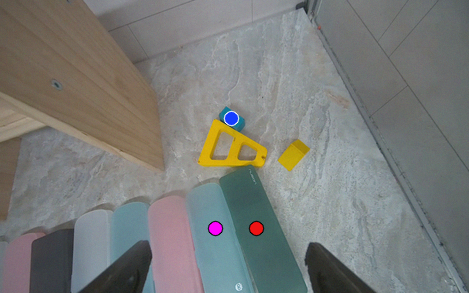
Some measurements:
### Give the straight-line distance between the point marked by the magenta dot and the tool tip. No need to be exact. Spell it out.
twenty-one centimetres

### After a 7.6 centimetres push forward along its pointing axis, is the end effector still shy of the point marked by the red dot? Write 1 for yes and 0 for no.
1

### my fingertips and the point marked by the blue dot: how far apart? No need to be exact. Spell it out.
twenty-seven centimetres

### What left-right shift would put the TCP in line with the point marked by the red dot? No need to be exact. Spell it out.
right: five centimetres

